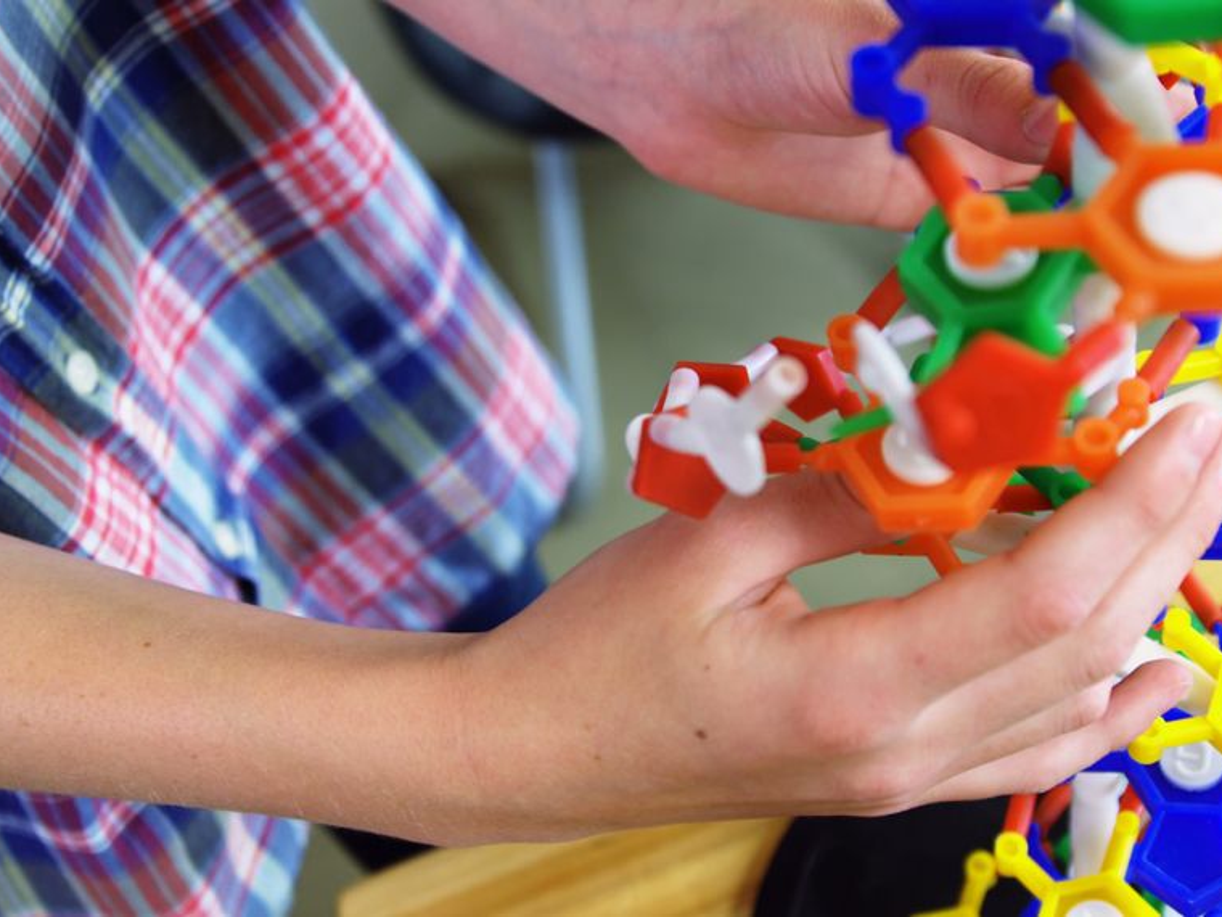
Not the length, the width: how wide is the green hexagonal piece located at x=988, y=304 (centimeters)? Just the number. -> 3.1
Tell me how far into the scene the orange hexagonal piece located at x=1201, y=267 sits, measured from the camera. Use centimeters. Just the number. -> 36.6
